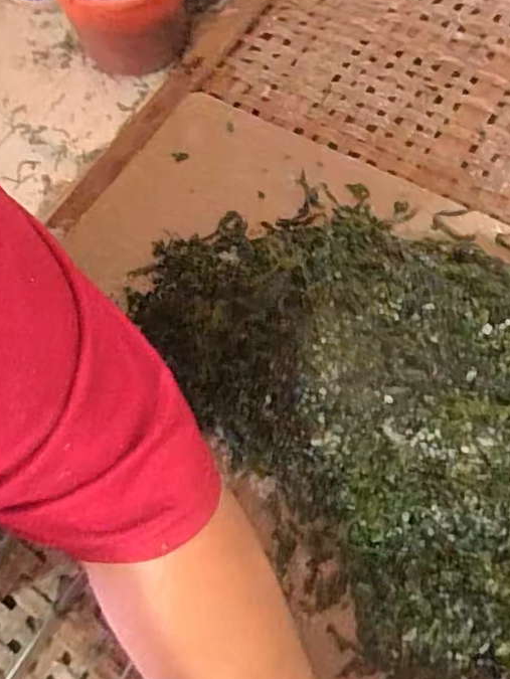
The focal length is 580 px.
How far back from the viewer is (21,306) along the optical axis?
0.739 feet

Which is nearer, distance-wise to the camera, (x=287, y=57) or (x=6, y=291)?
(x=6, y=291)

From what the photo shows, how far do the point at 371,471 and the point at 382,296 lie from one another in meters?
0.110

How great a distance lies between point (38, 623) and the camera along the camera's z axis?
17.00 inches

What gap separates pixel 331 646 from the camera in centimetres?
37.7

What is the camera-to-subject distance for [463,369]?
1.134 ft

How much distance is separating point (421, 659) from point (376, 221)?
12.04 inches

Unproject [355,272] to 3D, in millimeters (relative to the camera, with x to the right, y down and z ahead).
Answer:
(73, -49, 416)

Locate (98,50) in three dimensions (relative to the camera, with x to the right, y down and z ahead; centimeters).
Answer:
(-37.2, -68.7, 134.9)

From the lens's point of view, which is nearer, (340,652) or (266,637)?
(266,637)

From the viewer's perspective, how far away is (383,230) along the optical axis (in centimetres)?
46.3

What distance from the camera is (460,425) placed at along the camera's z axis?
13.20 inches

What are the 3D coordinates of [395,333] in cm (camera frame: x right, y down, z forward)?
(8.9, -0.4, 36.3)

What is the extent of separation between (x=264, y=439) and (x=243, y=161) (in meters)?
0.253

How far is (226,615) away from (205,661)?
23mm

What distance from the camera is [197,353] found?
43.0cm

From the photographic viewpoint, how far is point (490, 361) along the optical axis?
0.336m

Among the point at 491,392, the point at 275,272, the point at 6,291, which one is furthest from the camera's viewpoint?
the point at 275,272

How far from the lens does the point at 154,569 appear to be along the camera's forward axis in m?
0.285

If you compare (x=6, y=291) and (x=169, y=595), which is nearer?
(x=6, y=291)

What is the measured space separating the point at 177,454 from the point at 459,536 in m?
0.185

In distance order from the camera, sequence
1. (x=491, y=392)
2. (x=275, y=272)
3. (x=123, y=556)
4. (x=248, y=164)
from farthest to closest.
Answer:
(x=248, y=164), (x=275, y=272), (x=491, y=392), (x=123, y=556)

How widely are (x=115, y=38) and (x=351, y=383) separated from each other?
1203 millimetres
